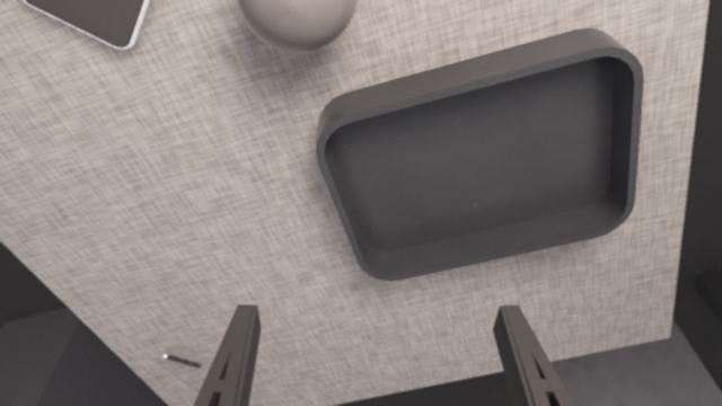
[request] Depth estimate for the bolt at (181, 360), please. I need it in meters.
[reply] 0.52 m
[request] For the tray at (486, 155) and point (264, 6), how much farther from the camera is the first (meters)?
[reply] 0.13 m
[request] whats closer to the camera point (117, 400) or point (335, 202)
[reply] point (335, 202)
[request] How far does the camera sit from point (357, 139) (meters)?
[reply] 0.37 m
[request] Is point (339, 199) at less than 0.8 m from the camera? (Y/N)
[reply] Y
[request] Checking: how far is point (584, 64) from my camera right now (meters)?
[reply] 0.34 m
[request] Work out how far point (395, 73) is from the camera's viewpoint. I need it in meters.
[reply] 0.34 m
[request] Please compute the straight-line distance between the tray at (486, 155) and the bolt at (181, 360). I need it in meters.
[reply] 0.37 m
